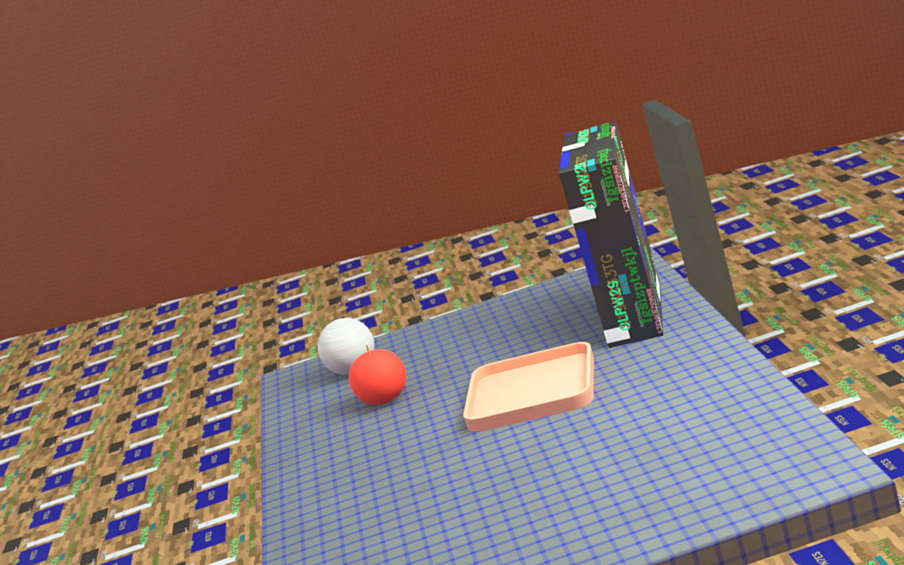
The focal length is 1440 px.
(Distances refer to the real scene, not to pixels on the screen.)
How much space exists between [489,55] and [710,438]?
3102 mm

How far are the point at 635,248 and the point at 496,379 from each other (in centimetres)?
20.7

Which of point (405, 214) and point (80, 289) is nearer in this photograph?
point (405, 214)

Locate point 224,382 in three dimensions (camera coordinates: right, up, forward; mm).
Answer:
(-605, -266, 3832)

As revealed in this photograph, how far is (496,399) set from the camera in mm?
1495

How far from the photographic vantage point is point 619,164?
4.953ft

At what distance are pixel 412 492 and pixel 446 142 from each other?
3100mm

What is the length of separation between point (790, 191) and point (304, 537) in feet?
9.29

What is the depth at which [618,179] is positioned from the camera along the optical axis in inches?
58.09

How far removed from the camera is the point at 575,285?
5.773ft

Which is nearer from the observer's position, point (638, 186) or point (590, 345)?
point (590, 345)

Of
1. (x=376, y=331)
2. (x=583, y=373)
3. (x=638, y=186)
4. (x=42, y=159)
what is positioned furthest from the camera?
(x=42, y=159)

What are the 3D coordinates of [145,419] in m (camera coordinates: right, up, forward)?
(-0.796, -0.357, 3.741)

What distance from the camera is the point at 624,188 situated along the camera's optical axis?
149.5 cm

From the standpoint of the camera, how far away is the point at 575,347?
5.062 ft

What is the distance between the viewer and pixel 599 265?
4.953 ft

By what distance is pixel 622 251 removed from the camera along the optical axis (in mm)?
1501
